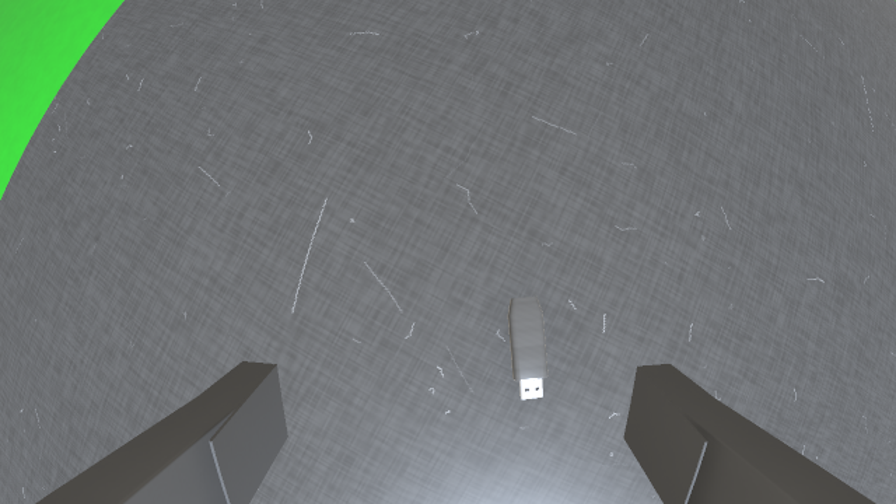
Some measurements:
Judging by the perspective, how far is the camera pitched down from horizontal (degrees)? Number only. 79
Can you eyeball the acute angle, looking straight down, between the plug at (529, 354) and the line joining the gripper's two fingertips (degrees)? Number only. 85
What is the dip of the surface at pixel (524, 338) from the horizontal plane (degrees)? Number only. 0
